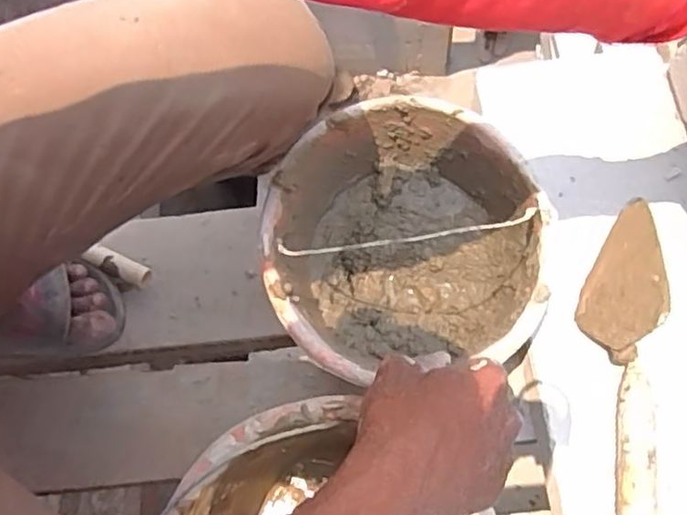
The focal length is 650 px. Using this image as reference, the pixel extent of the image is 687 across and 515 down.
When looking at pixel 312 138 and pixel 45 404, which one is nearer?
pixel 312 138

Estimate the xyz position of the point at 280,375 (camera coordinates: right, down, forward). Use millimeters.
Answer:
(-64, 123, 705)

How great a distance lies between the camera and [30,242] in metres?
0.482

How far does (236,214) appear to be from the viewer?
0.752 meters

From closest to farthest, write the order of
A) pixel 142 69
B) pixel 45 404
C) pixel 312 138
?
pixel 142 69 → pixel 312 138 → pixel 45 404

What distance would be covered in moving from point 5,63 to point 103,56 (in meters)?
0.063

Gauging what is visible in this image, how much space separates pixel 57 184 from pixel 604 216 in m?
0.478

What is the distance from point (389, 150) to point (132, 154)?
0.255m

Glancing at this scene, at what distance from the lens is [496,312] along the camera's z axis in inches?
24.09

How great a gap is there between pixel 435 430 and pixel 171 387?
1.427 ft

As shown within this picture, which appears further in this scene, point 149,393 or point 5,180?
point 149,393

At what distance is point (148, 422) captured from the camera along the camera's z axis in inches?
27.58

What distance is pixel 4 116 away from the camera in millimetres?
441

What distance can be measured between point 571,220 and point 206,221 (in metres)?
0.400

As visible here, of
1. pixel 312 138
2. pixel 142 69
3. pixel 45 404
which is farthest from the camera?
pixel 45 404

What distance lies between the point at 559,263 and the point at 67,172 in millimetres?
435

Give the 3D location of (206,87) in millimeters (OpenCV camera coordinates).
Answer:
(-89, -114, 445)

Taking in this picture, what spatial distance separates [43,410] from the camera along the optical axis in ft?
2.306

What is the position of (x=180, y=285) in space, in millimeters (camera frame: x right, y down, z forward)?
(-175, 30, 740)

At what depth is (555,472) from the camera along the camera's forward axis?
1.863ft

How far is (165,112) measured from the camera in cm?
44.9

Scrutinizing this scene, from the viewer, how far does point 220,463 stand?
512 mm
